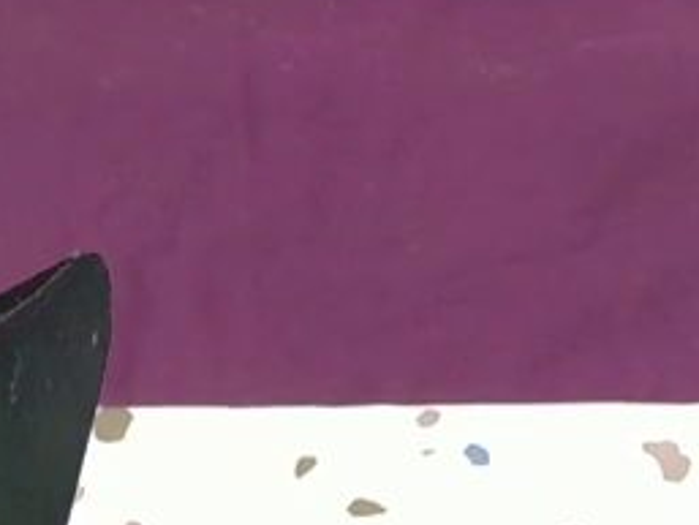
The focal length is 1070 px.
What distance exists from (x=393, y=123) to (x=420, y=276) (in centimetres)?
4.9

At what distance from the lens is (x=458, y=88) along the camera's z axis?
303 mm

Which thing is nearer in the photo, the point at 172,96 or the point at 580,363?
the point at 172,96

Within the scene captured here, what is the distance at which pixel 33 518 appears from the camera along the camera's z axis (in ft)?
0.417

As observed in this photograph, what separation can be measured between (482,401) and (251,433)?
0.076 m

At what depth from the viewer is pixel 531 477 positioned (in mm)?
355

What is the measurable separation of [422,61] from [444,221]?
49 mm

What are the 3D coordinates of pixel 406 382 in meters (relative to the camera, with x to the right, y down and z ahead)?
(0.018, 0.037, 0.342)

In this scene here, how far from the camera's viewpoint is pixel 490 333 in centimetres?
33.3

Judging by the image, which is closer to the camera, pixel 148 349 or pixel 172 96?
pixel 172 96

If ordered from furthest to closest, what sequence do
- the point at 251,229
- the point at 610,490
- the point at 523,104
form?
the point at 610,490 → the point at 251,229 → the point at 523,104

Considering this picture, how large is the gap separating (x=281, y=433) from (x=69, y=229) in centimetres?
9.4

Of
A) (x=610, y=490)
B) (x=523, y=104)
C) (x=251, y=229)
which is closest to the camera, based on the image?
(x=523, y=104)

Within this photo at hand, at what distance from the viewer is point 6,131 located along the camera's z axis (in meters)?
0.319

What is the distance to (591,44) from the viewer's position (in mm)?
295

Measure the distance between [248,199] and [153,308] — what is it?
0.048 m

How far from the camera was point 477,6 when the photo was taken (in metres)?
0.293

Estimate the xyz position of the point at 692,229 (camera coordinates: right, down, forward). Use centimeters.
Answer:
(10.2, -1.0, 31.4)

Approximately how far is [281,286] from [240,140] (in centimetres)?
4.8

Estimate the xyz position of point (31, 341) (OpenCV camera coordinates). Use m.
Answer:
(-0.035, 0.009, 0.124)

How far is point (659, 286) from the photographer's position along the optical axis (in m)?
0.322

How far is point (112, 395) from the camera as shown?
13.87 inches

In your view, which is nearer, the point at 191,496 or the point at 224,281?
the point at 224,281
